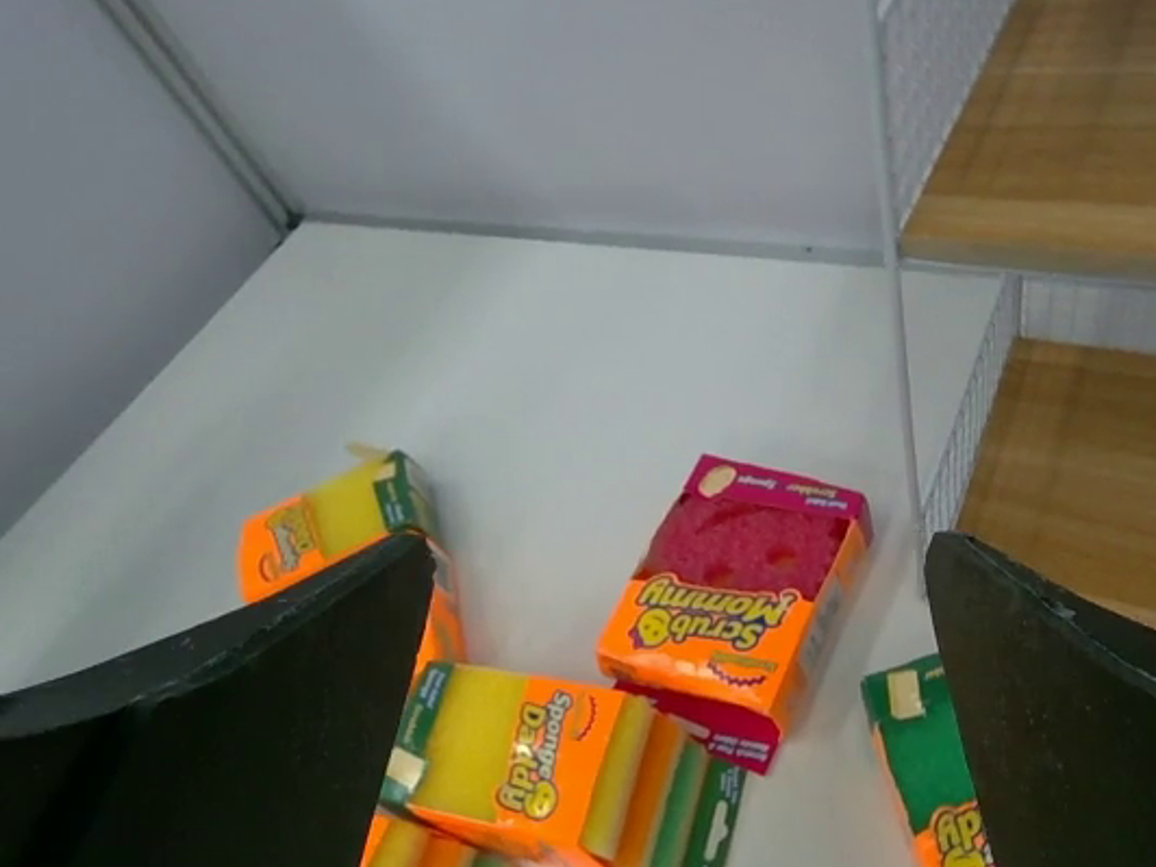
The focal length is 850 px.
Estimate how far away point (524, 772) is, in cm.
38.7
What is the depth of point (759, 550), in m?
0.460
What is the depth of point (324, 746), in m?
0.107
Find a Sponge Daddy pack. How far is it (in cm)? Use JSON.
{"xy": [722, 629], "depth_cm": 43.1}
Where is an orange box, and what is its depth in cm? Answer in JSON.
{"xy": [311, 531], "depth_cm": 54.7}
